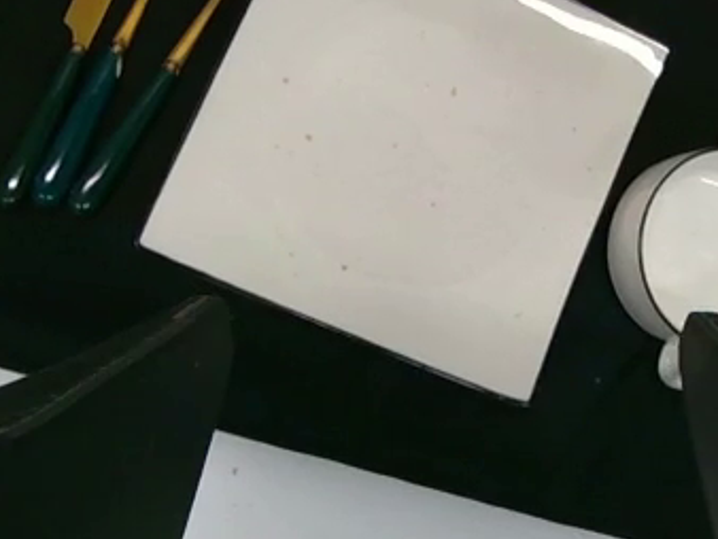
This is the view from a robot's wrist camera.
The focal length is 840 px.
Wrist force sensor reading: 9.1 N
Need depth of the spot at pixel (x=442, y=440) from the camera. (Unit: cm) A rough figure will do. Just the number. 44
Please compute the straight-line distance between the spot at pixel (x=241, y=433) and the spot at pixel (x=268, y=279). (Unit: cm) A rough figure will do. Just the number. 8
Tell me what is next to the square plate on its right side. A round white cup with a dark rim is to the right of the square plate.
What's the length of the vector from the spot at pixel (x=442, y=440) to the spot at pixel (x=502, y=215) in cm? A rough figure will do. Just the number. 12
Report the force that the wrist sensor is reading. The wrist sensor reads 9.1 N.
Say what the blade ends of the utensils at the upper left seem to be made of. They seem to be made of gold-coloured metal.
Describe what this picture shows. A speckled off-white square plate lies on a black surface, with three green-handled, gold-coloured utensils to its left, a white cup with a dark rim to its right, a pale flat item below, and dark gripper fingers at the edges.
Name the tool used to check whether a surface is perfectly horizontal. A spirit level
